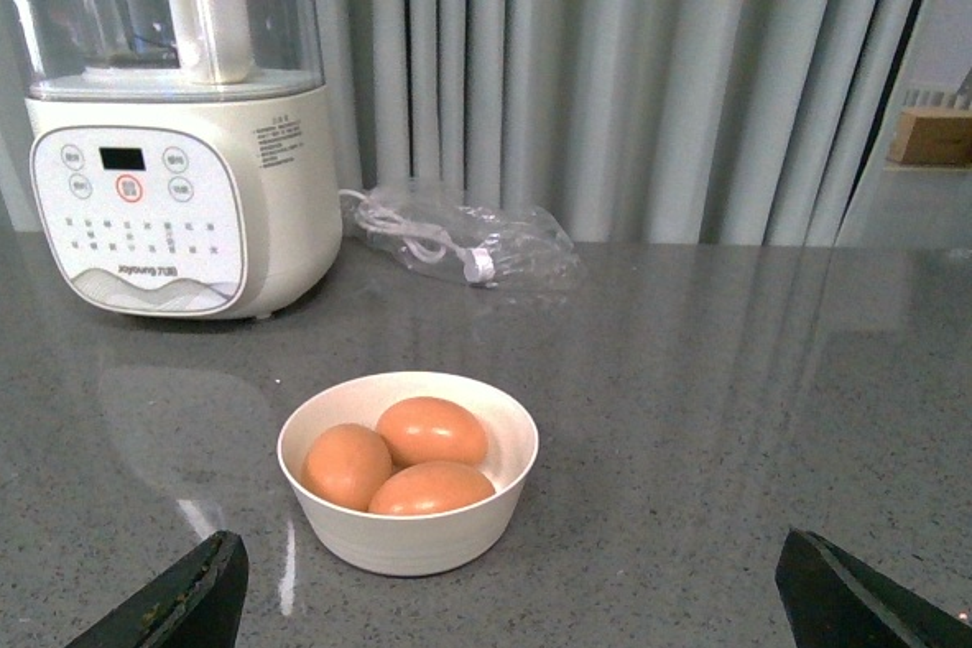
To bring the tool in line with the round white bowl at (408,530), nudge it left.
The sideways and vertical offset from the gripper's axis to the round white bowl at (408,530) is 24 millimeters to the left and 104 millimeters down.
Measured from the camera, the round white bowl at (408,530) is 260 millimeters away.
